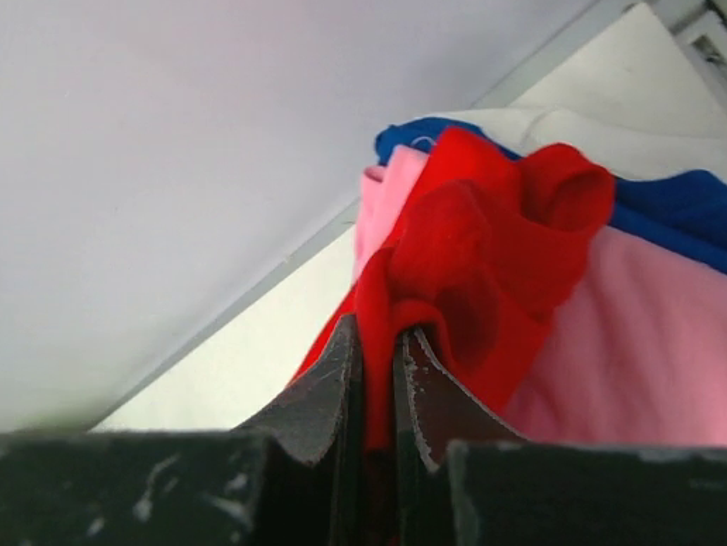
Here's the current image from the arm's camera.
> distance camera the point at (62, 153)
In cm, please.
35.9 cm
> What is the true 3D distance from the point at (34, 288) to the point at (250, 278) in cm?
18.9 cm
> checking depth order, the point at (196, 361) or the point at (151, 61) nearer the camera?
the point at (151, 61)
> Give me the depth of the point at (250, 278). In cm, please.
57.9 cm
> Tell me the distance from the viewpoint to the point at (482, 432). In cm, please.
7.4 cm
